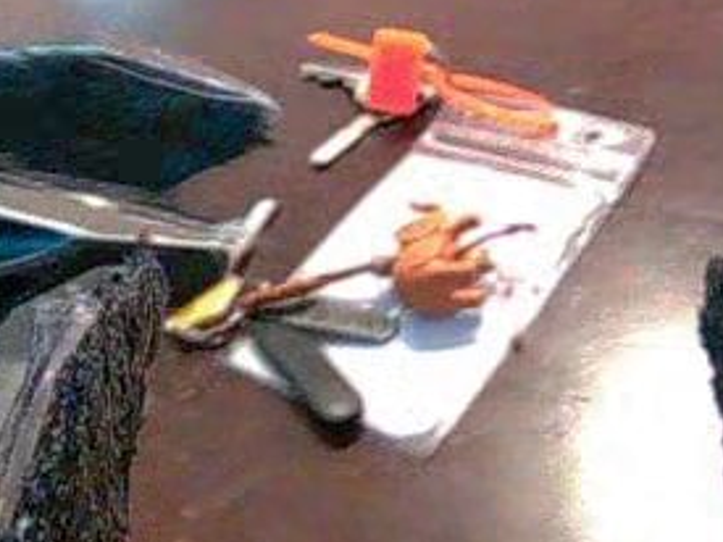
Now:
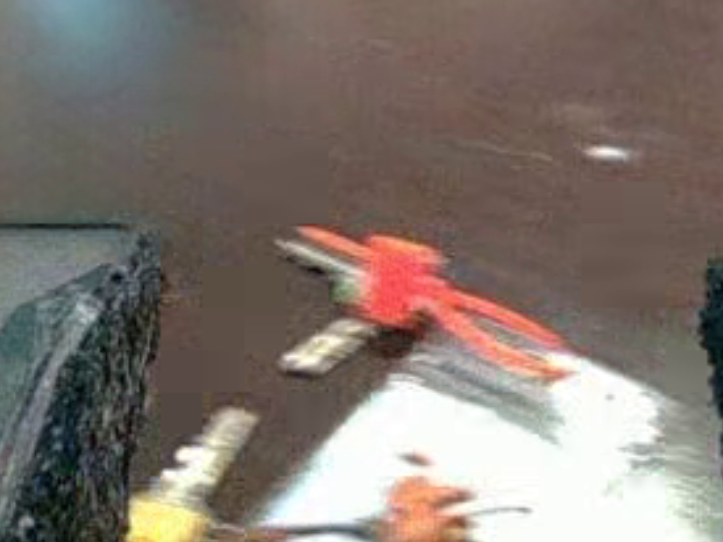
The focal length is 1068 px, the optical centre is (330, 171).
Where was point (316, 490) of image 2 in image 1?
[341, 245]
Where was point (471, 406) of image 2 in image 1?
[476, 166]
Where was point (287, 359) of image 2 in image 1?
[312, 158]
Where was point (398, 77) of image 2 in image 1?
out of view
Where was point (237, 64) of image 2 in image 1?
out of view
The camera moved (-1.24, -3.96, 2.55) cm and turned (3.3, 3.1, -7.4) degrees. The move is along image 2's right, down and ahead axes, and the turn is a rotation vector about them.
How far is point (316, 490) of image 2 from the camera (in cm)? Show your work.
In image 1: (341, 245)
Lens distortion: small
Without the rotation = (341, 245) rotated by (-3.3, -3.1, 7.4) degrees = (270, 304)
Parallax in y = 304 − 490 = -186 px
Pixels from centre = 304 − 171 = 133 px
Depth = (focal length × move down − pixels from centre × move ahead) / parallax = (1068 × (-3.96) − 133 × 2.55) / (-186) = (-4229.28 − 339.15) / (-186) = -4568.43 / (-186) = 24.6 cm
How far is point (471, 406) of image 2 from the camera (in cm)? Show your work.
In image 1: (476, 166)
Lens distortion: small
Without the rotation = (476, 166) rotated by (-3.3, -3.1, 7.4) degrees = (413, 242)
Parallax in y = 242 − 406 = -164 px
Pixels from centre = 242 − 171 = 71 px
Depth = (focal length × move down − pixels from centre × move ahead) / parallax = (1068 × (-3.96) − 71 × 2.55) / (-164) = (-4229.28 − 181.05) / (-164) = -4410.33 / (-164) = 26.9 cm
